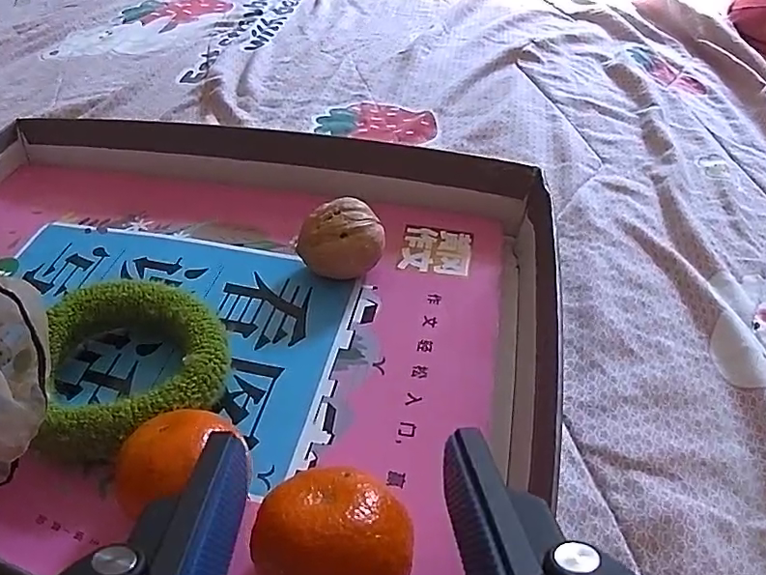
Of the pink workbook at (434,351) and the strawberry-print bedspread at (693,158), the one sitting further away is the strawberry-print bedspread.
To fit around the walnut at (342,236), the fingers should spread 3.4 centimetres.
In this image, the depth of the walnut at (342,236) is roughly 22.8 centimetres.
